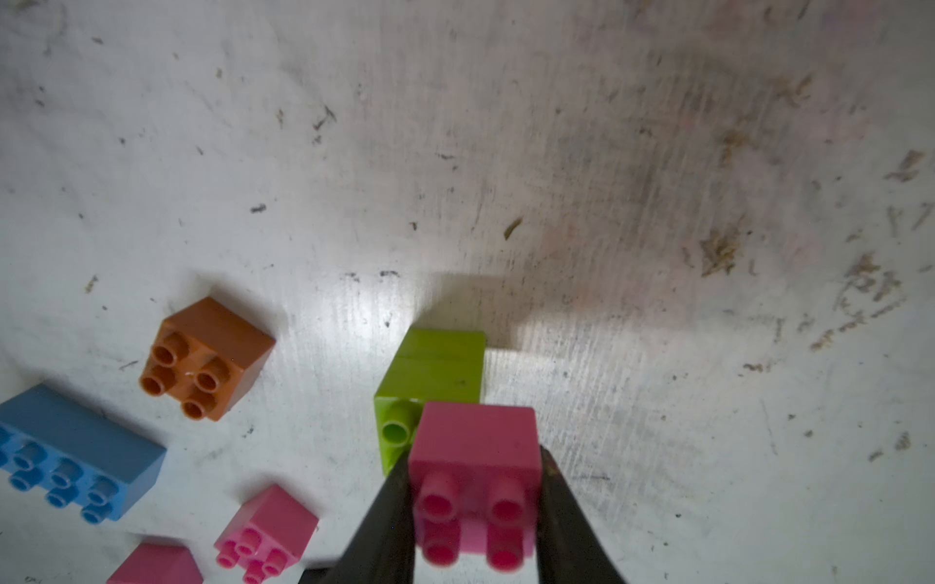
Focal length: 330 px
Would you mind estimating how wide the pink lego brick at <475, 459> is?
1.2 inches.
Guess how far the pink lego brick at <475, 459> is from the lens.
3.1 inches.
